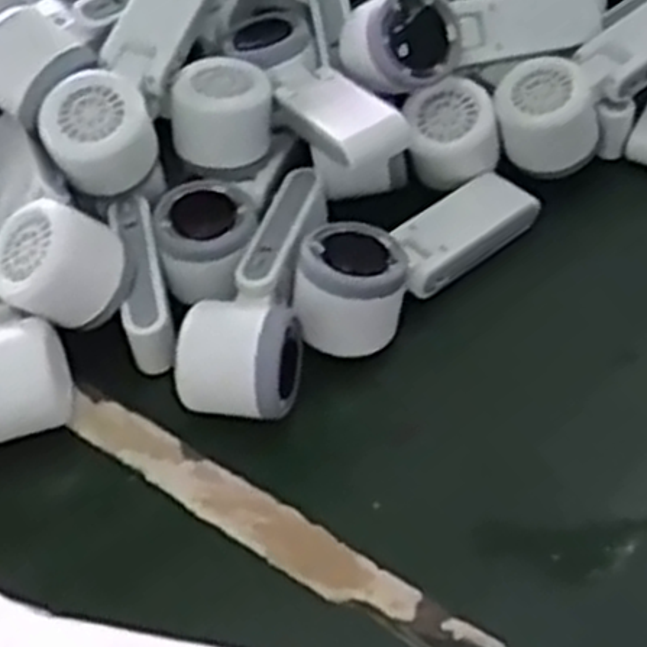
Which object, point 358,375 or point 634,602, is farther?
point 358,375

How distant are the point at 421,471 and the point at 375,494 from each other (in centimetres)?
2.6

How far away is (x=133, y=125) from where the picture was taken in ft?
2.016

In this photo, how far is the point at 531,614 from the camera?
0.506 meters

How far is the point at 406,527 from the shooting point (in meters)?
0.538

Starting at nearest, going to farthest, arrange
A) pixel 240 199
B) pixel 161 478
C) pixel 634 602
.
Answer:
pixel 634 602
pixel 161 478
pixel 240 199

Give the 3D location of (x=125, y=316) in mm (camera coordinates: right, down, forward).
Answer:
(-105, -4, 594)

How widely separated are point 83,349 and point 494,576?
0.249 metres

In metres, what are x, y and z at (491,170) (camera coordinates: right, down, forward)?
(0.103, -0.094, 0.676)

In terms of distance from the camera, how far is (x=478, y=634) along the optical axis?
0.503m

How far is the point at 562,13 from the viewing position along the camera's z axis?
2.202ft

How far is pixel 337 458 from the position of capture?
578 millimetres

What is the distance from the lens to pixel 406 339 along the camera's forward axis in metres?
0.616

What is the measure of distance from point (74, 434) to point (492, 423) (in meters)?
0.219

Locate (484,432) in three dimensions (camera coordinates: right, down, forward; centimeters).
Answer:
(8.2, 5.5, 56.2)

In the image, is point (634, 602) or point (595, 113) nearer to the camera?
point (634, 602)

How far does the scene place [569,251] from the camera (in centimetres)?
64.2

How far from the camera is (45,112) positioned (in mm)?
608

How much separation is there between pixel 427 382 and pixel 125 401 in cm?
16.4

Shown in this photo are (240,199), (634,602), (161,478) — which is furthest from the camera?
(240,199)

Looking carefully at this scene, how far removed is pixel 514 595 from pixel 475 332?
154 millimetres

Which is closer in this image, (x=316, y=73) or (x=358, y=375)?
(x=358, y=375)

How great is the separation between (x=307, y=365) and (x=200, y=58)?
0.213 meters
